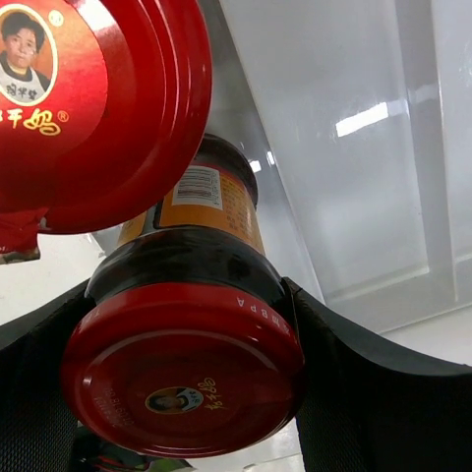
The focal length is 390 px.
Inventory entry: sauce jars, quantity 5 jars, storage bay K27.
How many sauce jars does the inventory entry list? The inventory entry lists 5 jars.
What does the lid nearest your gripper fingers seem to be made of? Painted metal
Give me the fingertip distance to the red-lidded jar at (182, 372). 5.9 cm
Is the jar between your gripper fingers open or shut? Shut, with its lid on
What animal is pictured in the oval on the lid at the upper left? The oval shows a person's portrait, not an animal.
